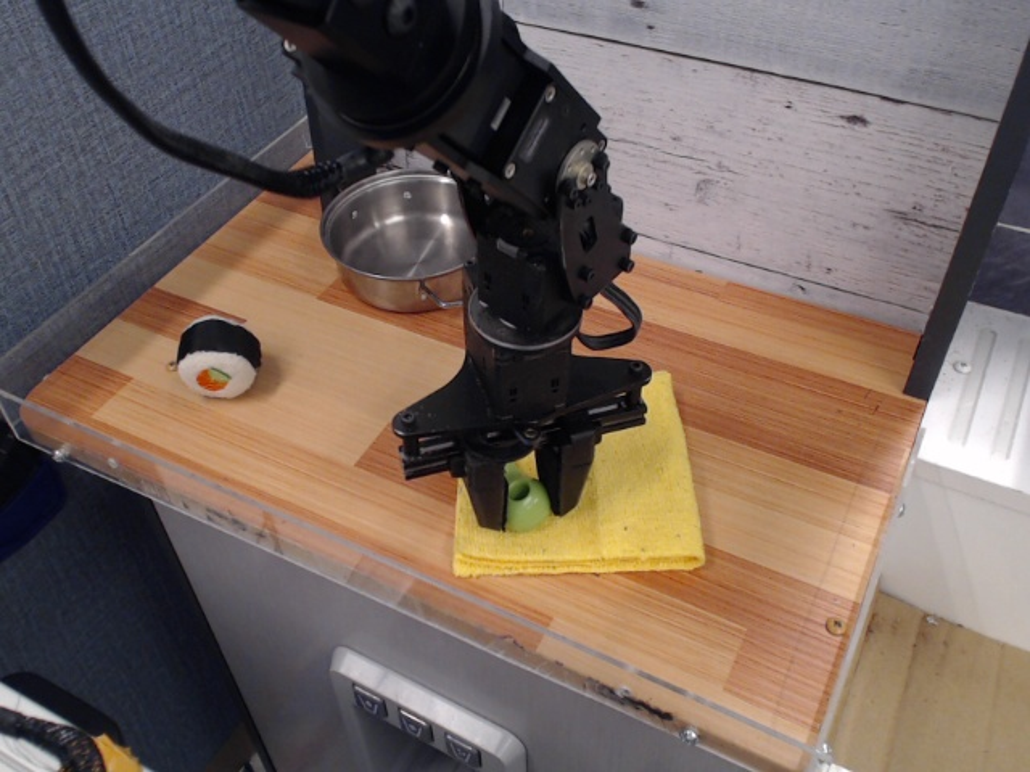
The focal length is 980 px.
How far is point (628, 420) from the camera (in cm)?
39.8
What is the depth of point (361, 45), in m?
0.190
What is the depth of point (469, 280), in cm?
35.9
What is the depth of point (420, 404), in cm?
37.1
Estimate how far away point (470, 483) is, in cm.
38.0
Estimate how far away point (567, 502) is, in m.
0.411
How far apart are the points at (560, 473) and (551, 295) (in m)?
0.106
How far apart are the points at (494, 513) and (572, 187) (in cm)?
16.4
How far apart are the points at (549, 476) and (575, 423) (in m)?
0.047
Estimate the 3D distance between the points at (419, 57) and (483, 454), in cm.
19.3
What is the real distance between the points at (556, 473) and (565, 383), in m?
0.063
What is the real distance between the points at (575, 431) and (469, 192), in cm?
11.2
